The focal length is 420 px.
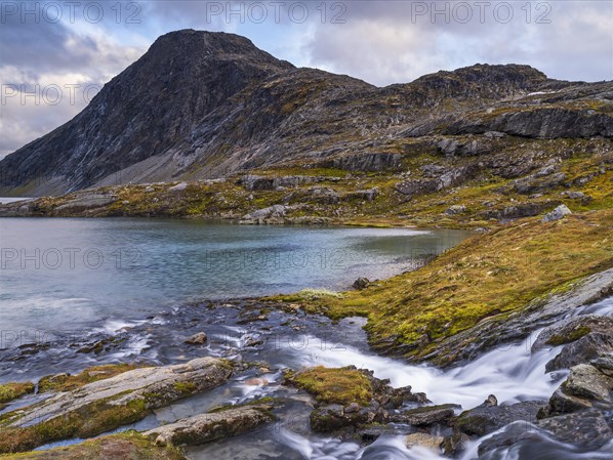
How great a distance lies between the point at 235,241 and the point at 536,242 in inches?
2189

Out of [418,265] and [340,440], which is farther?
[418,265]

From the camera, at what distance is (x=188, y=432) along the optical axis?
13.3 meters

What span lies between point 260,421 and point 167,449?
3439 mm

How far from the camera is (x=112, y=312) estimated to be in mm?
33456

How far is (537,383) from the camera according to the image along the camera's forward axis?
14.7 m

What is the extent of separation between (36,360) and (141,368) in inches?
328

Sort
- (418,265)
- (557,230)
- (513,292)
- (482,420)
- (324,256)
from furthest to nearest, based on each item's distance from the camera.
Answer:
(324,256), (418,265), (557,230), (513,292), (482,420)

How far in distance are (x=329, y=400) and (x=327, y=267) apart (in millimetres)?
35529

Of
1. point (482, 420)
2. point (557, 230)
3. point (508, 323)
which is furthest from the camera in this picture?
point (557, 230)

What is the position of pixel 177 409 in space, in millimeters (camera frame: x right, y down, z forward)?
(-4963, 6928, 16222)

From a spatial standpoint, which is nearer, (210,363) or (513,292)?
(210,363)

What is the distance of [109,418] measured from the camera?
15.2 metres

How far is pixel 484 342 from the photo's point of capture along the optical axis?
742 inches

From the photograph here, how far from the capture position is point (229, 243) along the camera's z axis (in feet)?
252

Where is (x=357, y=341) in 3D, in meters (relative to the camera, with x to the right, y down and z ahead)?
(3.04, 6.72, 25.25)

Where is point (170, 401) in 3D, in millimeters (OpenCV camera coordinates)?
(-5417, 6834, 16769)

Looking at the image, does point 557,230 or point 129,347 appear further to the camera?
point 557,230

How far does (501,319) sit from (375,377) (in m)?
6.92

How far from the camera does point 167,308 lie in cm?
3396

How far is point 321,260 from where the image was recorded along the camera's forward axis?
186 feet

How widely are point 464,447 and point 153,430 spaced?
9.51m

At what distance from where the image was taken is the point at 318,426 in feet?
47.0
